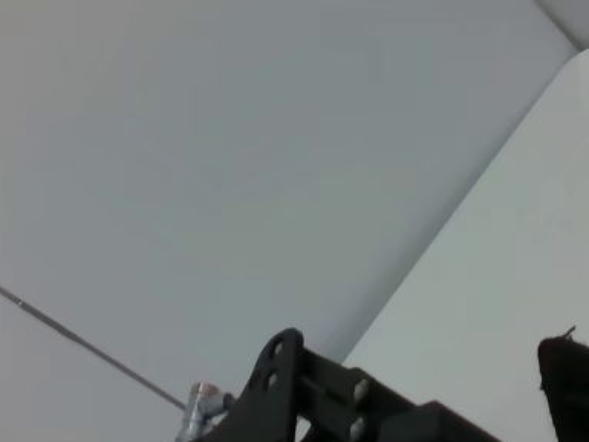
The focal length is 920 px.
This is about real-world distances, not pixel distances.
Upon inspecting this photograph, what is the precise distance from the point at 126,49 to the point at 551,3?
0.306 m

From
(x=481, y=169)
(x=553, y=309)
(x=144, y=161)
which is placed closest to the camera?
(x=553, y=309)

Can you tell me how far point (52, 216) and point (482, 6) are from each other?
33.9 centimetres

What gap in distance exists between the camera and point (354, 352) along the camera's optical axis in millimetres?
670

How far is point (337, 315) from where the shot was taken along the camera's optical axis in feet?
2.245

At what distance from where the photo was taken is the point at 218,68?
61.5cm

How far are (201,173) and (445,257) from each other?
7.16 inches

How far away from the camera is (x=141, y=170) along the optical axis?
607mm

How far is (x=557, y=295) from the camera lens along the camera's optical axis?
1.738ft

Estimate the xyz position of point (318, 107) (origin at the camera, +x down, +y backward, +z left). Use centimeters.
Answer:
(-7.9, -64.6, -1.7)

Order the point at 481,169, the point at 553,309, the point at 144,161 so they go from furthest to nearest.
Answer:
1. the point at 481,169
2. the point at 144,161
3. the point at 553,309

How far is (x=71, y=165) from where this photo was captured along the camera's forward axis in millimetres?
590

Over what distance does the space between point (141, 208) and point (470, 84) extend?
261 millimetres

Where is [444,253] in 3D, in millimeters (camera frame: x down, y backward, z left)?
(23, -656, -107)

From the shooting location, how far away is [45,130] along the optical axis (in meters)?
0.581

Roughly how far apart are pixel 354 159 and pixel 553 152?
0.139 metres

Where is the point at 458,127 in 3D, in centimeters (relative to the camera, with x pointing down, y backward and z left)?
(-7.0, -69.1, -12.3)

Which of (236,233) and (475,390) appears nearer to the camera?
(475,390)

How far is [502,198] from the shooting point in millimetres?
644

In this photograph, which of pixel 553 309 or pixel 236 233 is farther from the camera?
pixel 236 233

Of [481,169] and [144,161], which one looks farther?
[481,169]

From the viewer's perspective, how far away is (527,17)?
0.690m

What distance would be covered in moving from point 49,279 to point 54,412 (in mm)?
88
